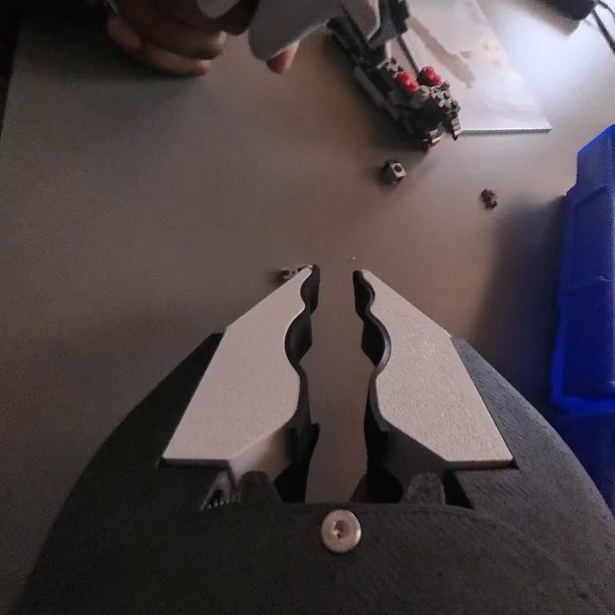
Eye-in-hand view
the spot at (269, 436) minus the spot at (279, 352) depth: -2.1 centimetres.
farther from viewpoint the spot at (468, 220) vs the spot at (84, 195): The spot at (468, 220).
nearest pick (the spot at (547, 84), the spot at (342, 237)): The spot at (342, 237).
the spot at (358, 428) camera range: 15.5 centimetres.
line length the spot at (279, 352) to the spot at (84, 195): 13.5 centimetres.
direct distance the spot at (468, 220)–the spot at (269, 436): 21.0 centimetres.
